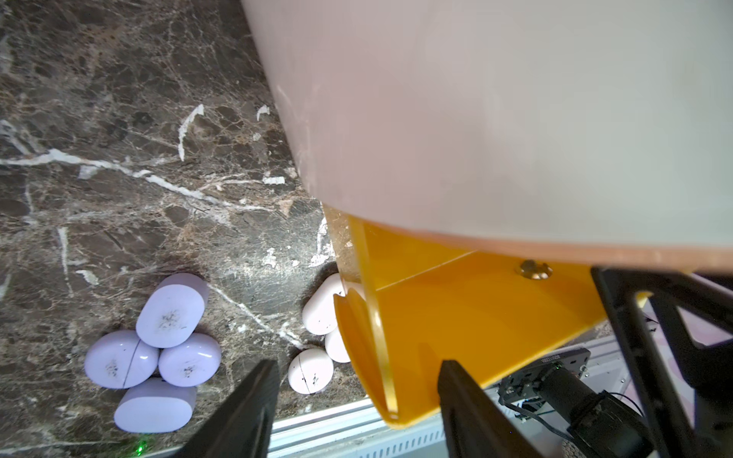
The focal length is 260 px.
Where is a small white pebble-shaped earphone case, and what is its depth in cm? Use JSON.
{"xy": [311, 366], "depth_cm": 27.4}
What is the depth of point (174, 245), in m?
0.215
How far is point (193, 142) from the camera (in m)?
0.196
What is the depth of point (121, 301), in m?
0.216
